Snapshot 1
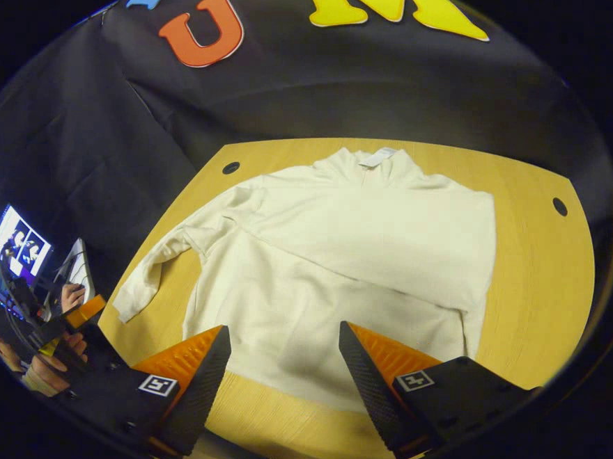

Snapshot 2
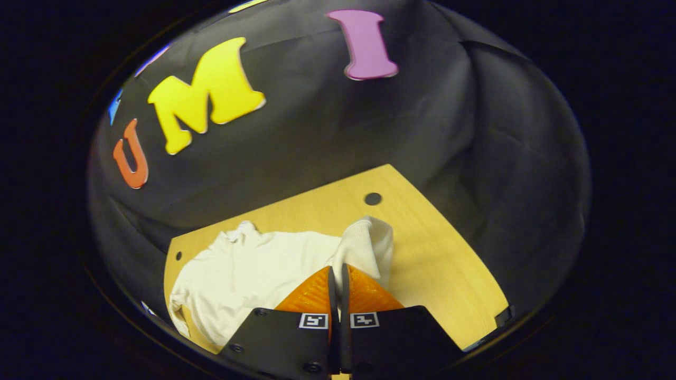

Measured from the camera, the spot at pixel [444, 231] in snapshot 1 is 12 in away.
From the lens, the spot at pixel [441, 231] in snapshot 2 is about 14 in away.
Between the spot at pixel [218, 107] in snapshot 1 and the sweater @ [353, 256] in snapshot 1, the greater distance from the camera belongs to the spot at pixel [218, 107] in snapshot 1.
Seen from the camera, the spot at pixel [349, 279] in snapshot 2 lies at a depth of 4 in.
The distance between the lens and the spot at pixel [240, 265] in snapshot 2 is 15 in.
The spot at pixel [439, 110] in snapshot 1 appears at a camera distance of 14 in.
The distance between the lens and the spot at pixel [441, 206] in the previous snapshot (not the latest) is 13 in.
